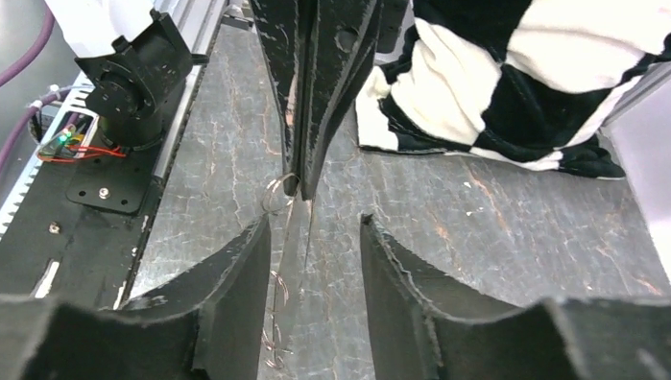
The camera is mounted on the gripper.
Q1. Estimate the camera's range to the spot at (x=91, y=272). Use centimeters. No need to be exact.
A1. Its depth is about 37cm.

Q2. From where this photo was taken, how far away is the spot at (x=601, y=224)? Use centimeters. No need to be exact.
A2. Roughly 63cm.

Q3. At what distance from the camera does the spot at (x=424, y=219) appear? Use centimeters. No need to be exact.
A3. It's 53cm away.

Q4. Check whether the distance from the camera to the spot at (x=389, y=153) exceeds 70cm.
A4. No.

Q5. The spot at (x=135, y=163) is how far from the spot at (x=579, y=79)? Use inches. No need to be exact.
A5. My estimate is 20in.

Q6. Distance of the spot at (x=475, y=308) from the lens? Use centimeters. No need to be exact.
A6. Around 7cm.

